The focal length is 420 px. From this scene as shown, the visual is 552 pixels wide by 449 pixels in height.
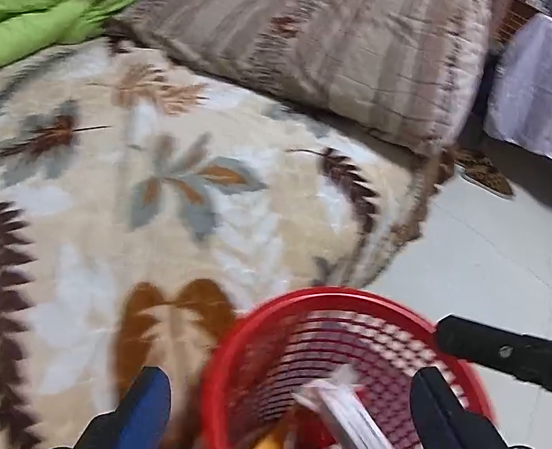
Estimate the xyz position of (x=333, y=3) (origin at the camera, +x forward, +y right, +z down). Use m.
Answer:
(0.588, 0.086, -0.348)

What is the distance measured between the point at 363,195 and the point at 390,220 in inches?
3.09

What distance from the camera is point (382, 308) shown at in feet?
1.042

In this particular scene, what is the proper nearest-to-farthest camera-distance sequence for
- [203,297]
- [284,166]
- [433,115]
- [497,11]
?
[203,297], [284,166], [433,115], [497,11]

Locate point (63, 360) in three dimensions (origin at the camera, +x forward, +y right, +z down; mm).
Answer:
(224, -132, 80)

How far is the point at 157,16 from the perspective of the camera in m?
0.623

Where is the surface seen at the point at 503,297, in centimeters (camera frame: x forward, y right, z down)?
(107.3, 65.8, 20.1)

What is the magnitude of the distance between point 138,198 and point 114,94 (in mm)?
225

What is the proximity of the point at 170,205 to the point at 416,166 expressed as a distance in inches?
13.97

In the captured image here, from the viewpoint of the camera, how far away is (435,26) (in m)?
0.502

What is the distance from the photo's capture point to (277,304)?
28.9 centimetres

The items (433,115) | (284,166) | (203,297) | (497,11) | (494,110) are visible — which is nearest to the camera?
(203,297)

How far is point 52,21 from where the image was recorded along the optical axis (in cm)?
55.3

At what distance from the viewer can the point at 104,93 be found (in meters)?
0.490

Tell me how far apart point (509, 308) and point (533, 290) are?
7.35 inches

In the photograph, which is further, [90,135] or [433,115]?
[433,115]

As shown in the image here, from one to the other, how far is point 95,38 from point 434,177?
0.624 m

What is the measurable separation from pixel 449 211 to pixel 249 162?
1.086m

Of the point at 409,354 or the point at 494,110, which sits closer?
the point at 409,354

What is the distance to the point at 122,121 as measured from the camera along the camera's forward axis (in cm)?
44.8

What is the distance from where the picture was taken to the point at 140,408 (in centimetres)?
9.4

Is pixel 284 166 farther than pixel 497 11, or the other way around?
pixel 497 11

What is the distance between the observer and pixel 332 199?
0.430 meters
